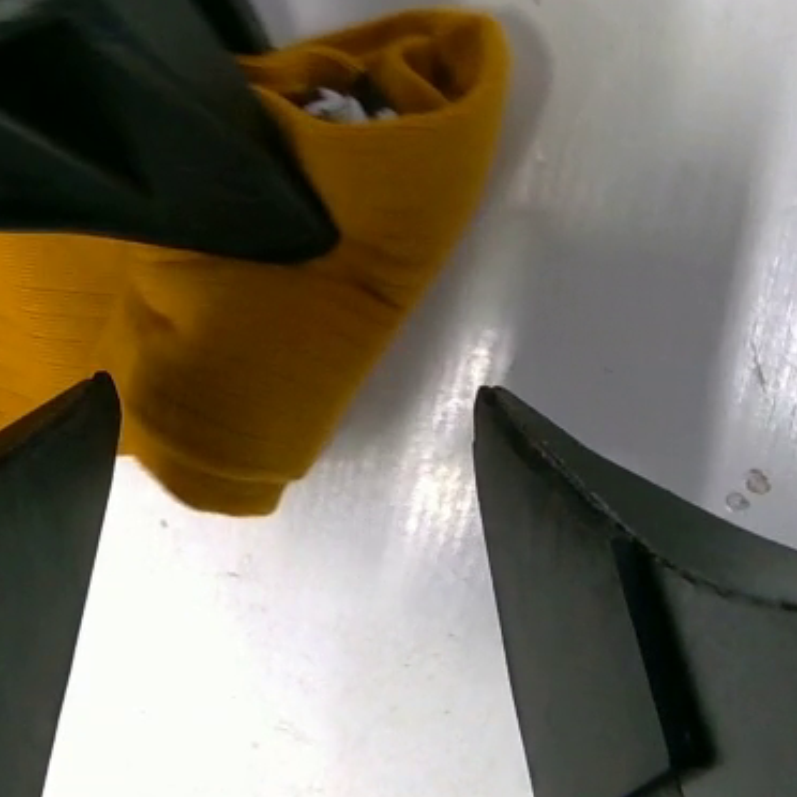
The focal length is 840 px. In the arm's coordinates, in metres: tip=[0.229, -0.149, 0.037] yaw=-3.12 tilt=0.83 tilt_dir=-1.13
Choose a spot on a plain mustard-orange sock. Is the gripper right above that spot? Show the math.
Plain mustard-orange sock: pixel (236, 361)
Spot straight below the gripper: (303, 395)
Error right in the picture ≈ -0.011 m
Error up in the picture ≈ 0.006 m
Picture right, in the arm's axes = (cos(yaw), sin(yaw)) = (cos(-3.12), sin(-3.12)) = (-1.000, -0.022)
Picture up, in the arm's axes = (-sin(yaw), cos(yaw)) = (0.022, -1.000)
Move = error right · picture right + error up · picture up = -0.011 · (-1.000, -0.022) + 0.006 · (0.022, -1.000) = (0.011, -0.006) m
New position = tip + move = (0.229, -0.149) + (0.011, -0.006) = (0.240, -0.155) m
Length of the move = √(0.011² + (-0.006)²) = 0.013 m
Lined up (within 0.02 m)? 0.013 < 0.02, so yes
